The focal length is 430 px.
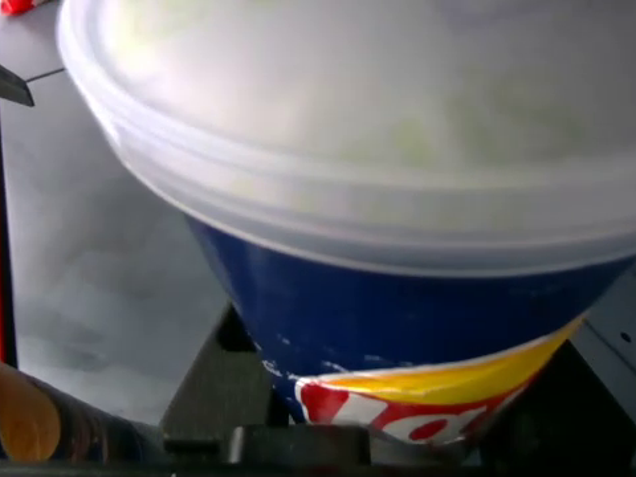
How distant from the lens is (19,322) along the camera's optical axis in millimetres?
259

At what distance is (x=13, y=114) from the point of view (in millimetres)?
401

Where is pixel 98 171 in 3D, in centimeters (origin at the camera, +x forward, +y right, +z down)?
(33.8, -16.8, -5.1)

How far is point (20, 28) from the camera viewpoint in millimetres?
515

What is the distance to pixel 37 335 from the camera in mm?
252

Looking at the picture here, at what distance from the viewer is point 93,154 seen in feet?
1.16

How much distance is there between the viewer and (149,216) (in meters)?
0.30

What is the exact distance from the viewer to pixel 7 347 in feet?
0.83

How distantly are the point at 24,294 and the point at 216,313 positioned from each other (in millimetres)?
124

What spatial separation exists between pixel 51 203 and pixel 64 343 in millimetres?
123

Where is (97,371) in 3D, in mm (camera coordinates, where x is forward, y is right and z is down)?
(234, -117, 71)

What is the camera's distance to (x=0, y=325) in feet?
0.86

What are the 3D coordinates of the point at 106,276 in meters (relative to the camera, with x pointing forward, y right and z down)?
(0.274, -0.131, 0.024)

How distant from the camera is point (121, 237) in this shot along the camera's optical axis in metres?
0.29

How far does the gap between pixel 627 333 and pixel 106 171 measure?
0.35 metres
